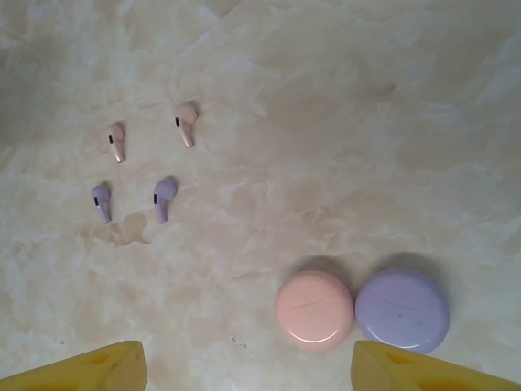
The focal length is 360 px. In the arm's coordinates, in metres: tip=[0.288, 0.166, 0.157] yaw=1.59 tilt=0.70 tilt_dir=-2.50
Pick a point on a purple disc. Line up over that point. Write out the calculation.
Purple disc: pixel (402, 306)
Going straight down, the gripper lands at: (344, 302)
Gap right in the picture ≈ 0.031 m
Gap up in the picture ≈ -0.001 m
Picture right, in the arm's axes = (cos(yaw), sin(yaw)) = (cos(1.59), sin(1.59)) = (-0.019, 1.000)
Picture up, in the arm's axes = (-sin(yaw), cos(yaw)) = (-1.000, -0.019)
Move = gap right * picture right + gap up * picture up = 0.031 * (-0.019, 1.000) + (-0.001) * (-1.000, -0.019) = (0.000, 0.031) m
New position = tip + move = (0.288, 0.166) + (0.000, 0.031) = (0.288, 0.197) m
Distance to move = sqrt(0.000^2 + 0.031^2) = 0.031 m
Already lined up (within 0.02 m)? 0.031 >= 0.02, so no
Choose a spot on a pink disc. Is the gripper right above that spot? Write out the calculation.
Pink disc: pixel (314, 308)
Going straight down, the gripper lands at: (344, 302)
Gap right in the picture ≈ -0.017 m
Gap up in the picture ≈ -0.004 m
Picture right, in the arm's axes = (cos(yaw), sin(yaw)) = (cos(1.59), sin(1.59)) = (-0.019, 1.000)
Picture up, in the arm's axes = (-sin(yaw), cos(yaw)) = (-1.000, -0.019)
Move = gap right * picture right + gap up * picture up = -0.017 * (-0.019, 1.000) + (-0.004) * (-1.000, -0.019) = (0.004, -0.017) m
New position = tip + move = (0.288, 0.166) + (0.004, -0.017) = (0.292, 0.149) m
Distance to move = sqrt(0.004^2 + (-0.017)^2) = 0.017 m
Lined up (within 0.02 m)? 0.017 < 0.02, so yes
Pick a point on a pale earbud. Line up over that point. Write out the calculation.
Pale earbud: pixel (186, 118)
Going straight down, the gripper lands at: (344, 302)
Gap right in the picture ≈ -0.116 m
Gap up in the picture ≈ 0.133 m
Picture right, in the arm's axes = (cos(yaw), sin(yaw)) = (cos(1.59), sin(1.59)) = (-0.019, 1.000)
Picture up, in the arm's axes = (-sin(yaw), cos(yaw)) = (-1.000, -0.019)
Move = gap right * picture right + gap up * picture up = -0.116 * (-0.019, 1.000) + 0.133 * (-1.000, -0.019) = (-0.131, -0.119) m
New position = tip + move = (0.288, 0.166) + (-0.131, -0.119) = (0.157, 0.047) m
Distance to move = sqrt((-0.131)^2 + (-0.119)^2) = 0.177 m
Already lined up (within 0.02 m)? 0.177 >= 0.02, so no
